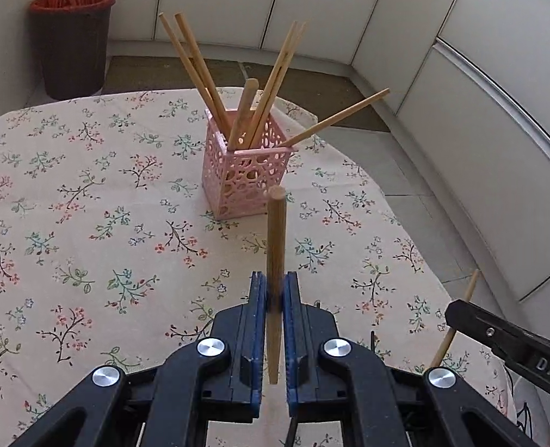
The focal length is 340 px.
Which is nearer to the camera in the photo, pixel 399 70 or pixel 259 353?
pixel 259 353

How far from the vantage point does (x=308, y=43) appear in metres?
1.173

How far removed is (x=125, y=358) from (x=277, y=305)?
202 mm

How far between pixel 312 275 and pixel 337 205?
120mm

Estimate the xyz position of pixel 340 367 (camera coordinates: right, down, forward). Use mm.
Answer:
(15, 33, 72)

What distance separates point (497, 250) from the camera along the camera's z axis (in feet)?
2.384

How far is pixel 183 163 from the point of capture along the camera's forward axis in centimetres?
41.2

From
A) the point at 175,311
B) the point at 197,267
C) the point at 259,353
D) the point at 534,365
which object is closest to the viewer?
the point at 259,353

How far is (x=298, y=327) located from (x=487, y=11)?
3.211ft

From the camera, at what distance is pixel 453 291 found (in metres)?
0.749

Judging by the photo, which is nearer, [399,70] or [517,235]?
[517,235]

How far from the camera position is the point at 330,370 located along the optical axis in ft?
0.242

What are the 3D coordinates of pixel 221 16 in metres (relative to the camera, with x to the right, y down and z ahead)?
(-0.189, -0.719, 1.003)

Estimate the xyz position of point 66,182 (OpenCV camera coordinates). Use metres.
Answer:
(-0.250, -0.044, 0.344)

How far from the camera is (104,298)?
0.913 feet

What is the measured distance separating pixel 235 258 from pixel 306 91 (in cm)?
99.3

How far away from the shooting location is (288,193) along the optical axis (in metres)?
0.431

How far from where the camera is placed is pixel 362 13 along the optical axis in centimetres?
109.4

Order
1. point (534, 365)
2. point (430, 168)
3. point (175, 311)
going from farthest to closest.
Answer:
1. point (430, 168)
2. point (175, 311)
3. point (534, 365)

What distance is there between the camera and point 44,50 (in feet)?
2.233

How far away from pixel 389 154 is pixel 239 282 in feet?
2.910

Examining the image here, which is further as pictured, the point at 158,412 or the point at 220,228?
the point at 220,228

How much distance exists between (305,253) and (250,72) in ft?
3.280
